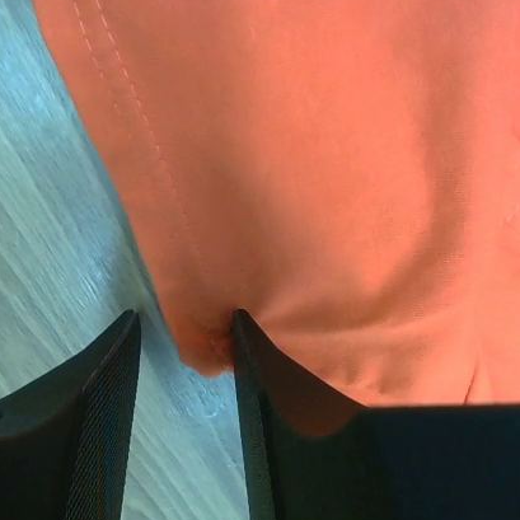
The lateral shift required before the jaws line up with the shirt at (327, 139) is 0.036 meters to the right.
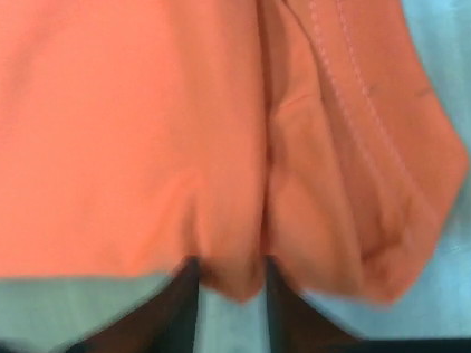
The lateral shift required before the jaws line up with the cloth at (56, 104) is 0.066 meters to the left.
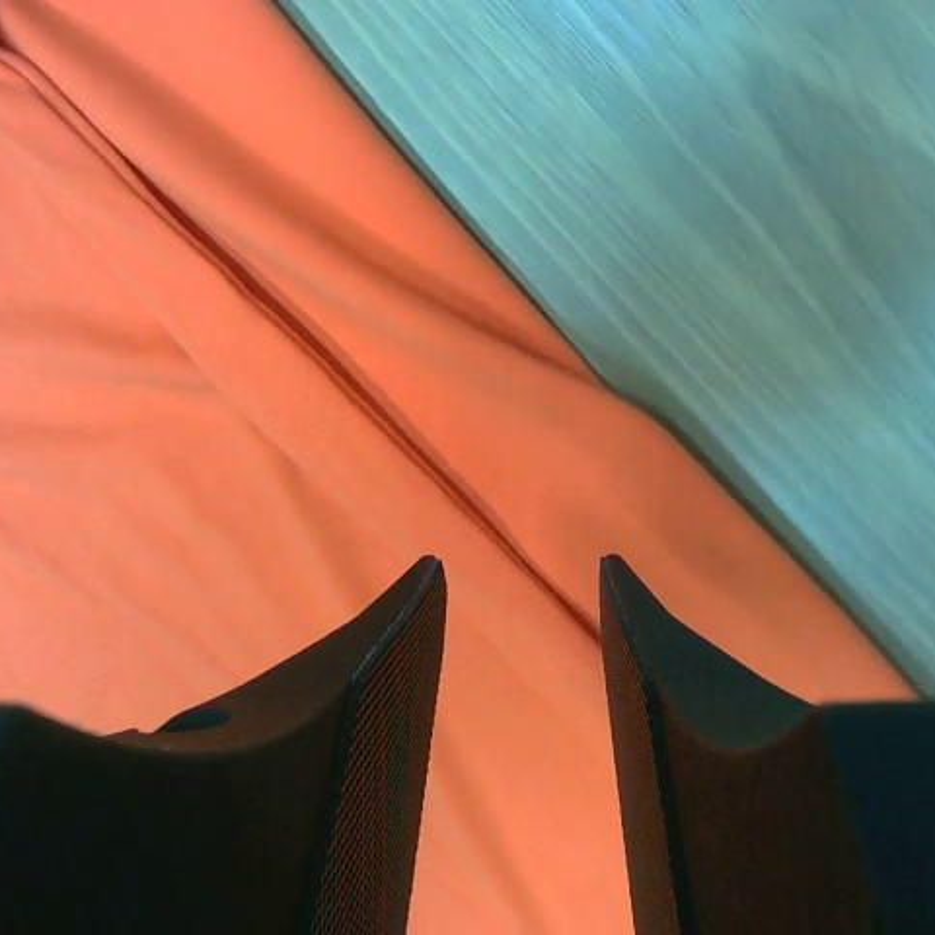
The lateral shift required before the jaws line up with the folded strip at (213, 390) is 0.093 meters to the left.
